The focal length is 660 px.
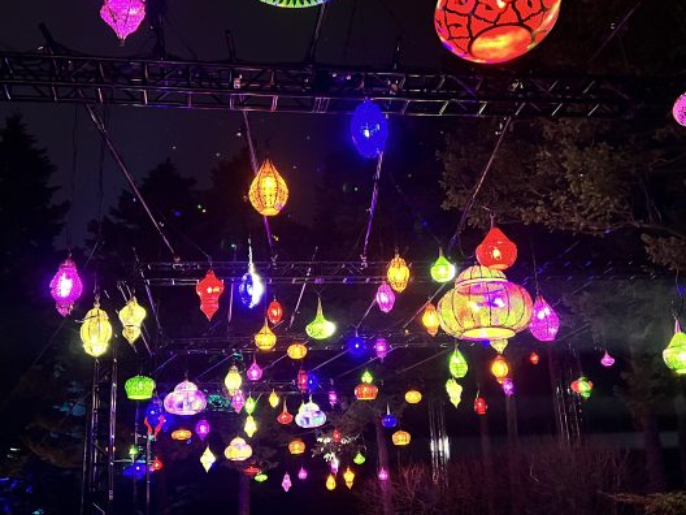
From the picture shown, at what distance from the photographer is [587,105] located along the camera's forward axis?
791 centimetres

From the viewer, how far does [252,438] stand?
22932 millimetres

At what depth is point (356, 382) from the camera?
69.3 ft

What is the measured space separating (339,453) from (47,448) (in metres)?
11.8

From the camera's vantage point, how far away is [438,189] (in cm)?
1673

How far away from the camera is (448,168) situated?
34.6ft

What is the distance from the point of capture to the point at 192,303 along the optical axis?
25289mm

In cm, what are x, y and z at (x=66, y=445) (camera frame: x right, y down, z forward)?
(-693, 472, 1653)

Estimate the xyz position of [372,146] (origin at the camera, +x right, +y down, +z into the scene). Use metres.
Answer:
(0.25, -0.96, 5.69)

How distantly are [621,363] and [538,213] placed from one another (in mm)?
13520

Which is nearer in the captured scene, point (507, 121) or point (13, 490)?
point (507, 121)

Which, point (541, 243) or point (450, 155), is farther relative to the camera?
point (541, 243)

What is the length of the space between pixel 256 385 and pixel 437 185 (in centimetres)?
899

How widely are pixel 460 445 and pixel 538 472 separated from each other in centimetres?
903

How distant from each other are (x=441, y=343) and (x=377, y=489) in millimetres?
5799

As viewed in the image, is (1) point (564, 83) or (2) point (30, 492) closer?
(1) point (564, 83)

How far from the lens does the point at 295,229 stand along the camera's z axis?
24590 mm

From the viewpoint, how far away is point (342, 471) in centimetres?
2636

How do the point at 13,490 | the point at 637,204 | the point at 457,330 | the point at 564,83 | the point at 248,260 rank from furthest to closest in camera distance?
the point at 13,490, the point at 248,260, the point at 637,204, the point at 564,83, the point at 457,330

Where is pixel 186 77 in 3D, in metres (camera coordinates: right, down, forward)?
(-1.68, -1.93, 7.04)

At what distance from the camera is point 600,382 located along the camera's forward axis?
2084cm

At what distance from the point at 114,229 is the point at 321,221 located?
884 cm

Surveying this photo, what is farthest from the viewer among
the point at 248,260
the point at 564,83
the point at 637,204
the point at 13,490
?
the point at 13,490
